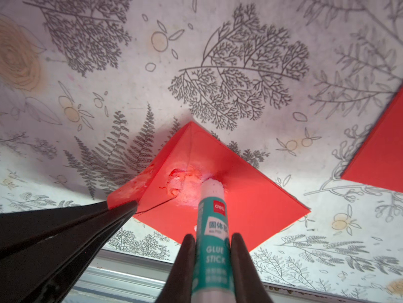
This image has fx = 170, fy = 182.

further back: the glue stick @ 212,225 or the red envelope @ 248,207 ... The red envelope.
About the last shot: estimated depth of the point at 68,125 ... 11.4 cm.
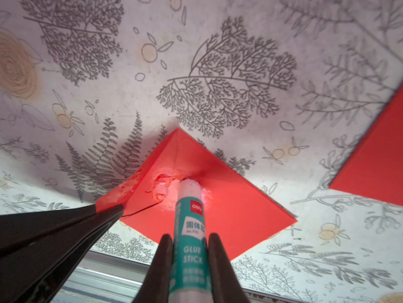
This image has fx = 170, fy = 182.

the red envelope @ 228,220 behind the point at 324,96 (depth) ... 4.4 cm.
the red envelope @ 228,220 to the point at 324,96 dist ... 9.6 cm.
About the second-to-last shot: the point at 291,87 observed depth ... 8.3 cm.
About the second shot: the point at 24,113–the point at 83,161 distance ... 4.6 cm.
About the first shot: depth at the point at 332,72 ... 7.7 cm.
